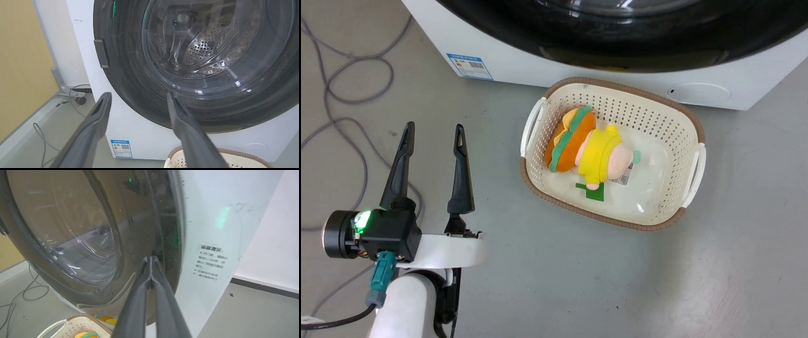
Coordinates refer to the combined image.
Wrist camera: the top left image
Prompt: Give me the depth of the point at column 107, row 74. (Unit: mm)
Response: About 325 mm from the camera.

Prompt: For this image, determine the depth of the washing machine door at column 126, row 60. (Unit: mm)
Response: 323 mm, roughly.

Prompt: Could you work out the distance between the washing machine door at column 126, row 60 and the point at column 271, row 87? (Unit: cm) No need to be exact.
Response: Just about 34 cm.

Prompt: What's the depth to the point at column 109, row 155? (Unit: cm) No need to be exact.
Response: Estimated at 60 cm.

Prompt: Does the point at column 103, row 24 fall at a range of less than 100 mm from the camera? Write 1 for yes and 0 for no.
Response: 0

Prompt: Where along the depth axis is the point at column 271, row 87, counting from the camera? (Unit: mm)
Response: The camera is 323 mm from the point at column 271, row 87.

